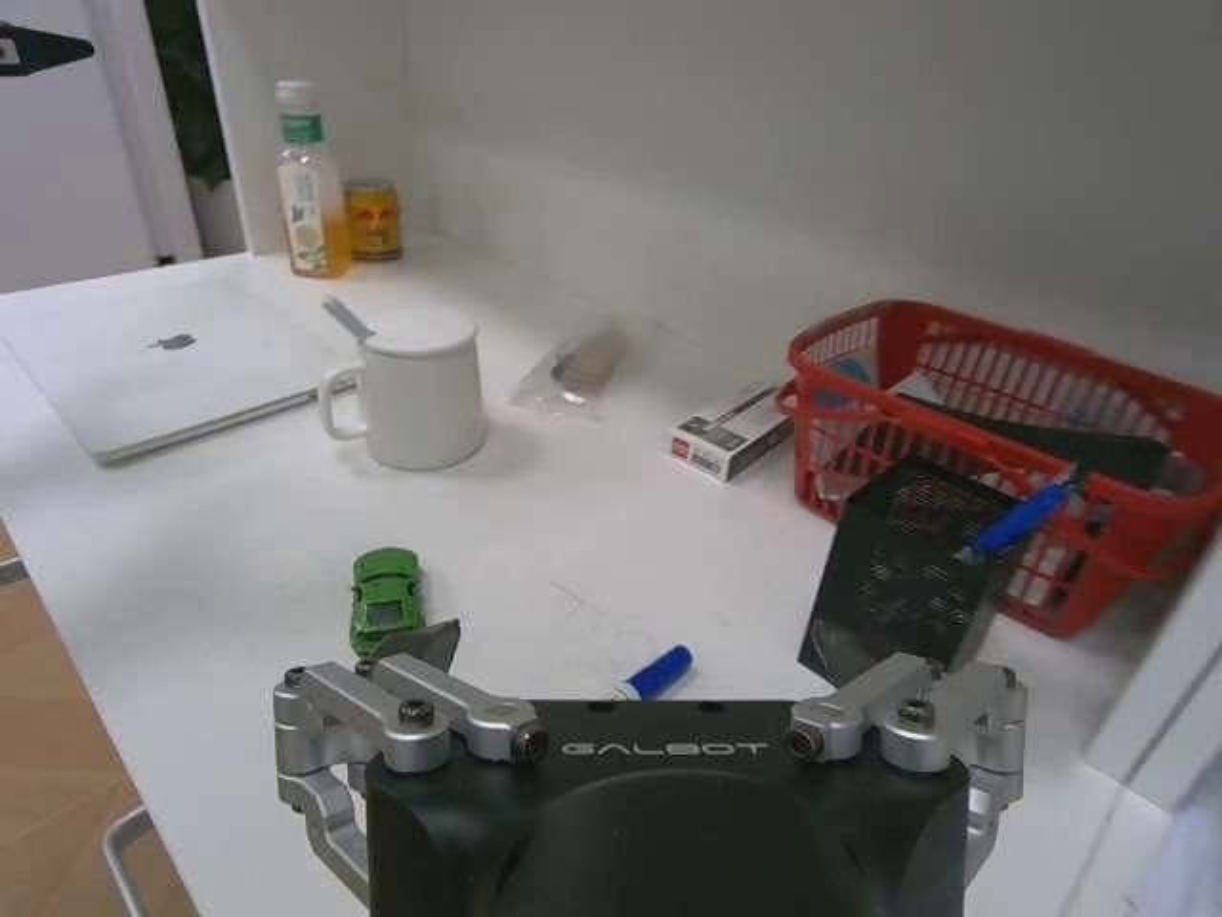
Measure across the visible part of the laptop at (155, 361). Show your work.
Real size: about 21.6 cm
Edges: (45, 396), (291, 319)
Size in pixels = sqrt((291 - 45)^2 + (396 - 319)^2) = 258 px
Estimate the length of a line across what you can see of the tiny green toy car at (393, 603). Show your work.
Real size: about 3.7 cm
Edges: (352, 603), (421, 603)
Size in pixels = 421 - 352 = 69 px
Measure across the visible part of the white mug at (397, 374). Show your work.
Real size: about 10.9 cm
Edges: (392, 316), (407, 468)
Size in pixels = sqrt((407 - 392)^2 + (468 - 316)^2) = 153 px
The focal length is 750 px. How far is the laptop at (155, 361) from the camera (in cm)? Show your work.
Distance = focal length * real size / size in pixels = 750 * 21.6 / 258 = 62.8 cm
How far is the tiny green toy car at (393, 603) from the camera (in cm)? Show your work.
Distance = focal length * real size / size in pixels = 750 * 3.7 / 69 = 40.2 cm
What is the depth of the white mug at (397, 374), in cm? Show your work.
Distance = focal length * real size / size in pixels = 750 * 10.9 / 153 = 53.4 cm
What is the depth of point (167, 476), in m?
0.521
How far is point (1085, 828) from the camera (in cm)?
33.6
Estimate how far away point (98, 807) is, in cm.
105.8
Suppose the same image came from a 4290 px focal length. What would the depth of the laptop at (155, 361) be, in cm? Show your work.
Distance = focal length * real size / size in pixels = 4290 * 21.6 / 258 = 359.2 cm
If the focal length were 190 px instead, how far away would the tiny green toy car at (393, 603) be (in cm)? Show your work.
Distance = focal length * real size / size in pixels = 190 * 3.7 / 69 = 10.2 cm
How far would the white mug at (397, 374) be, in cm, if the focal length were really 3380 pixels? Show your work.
Distance = focal length * real size / size in pixels = 3380 * 10.9 / 153 = 240.8 cm
